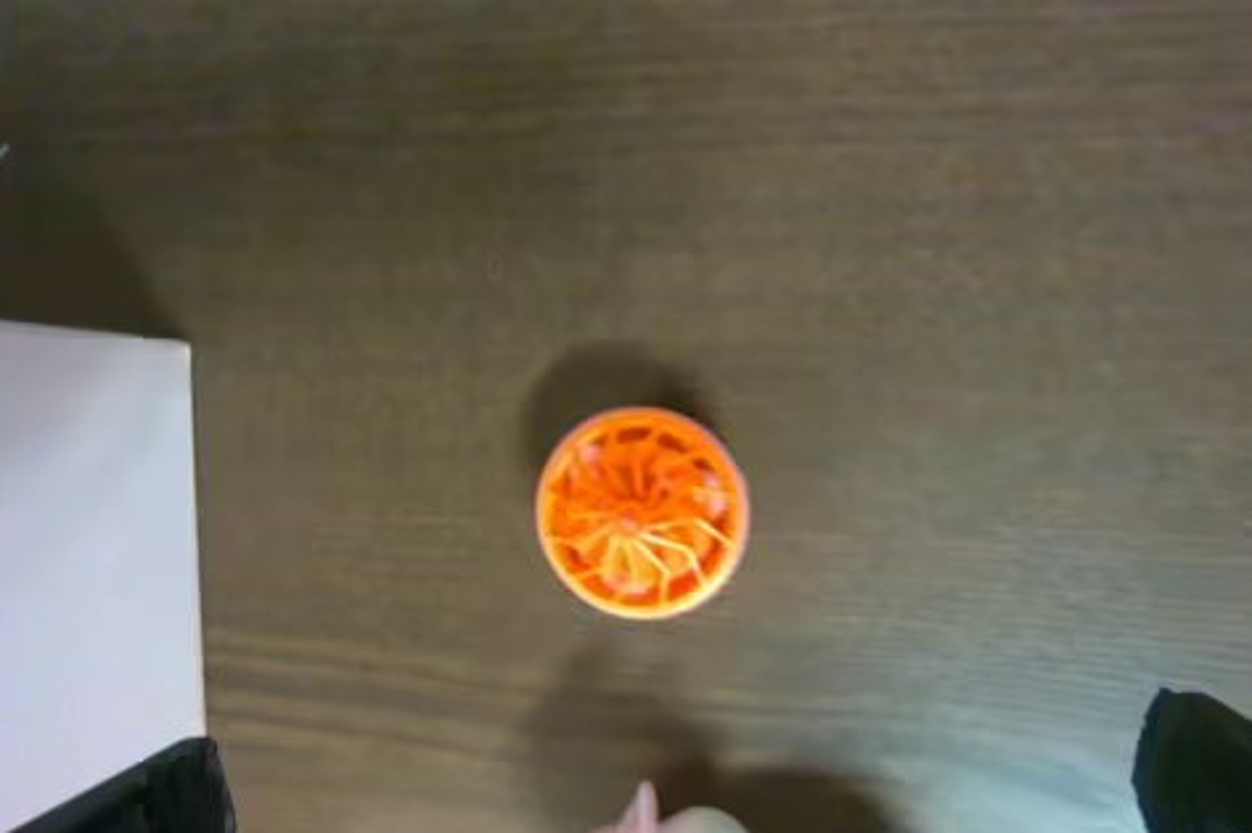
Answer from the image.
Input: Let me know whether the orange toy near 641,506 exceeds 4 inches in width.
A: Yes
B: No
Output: B
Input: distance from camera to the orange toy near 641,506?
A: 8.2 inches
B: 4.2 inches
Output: A
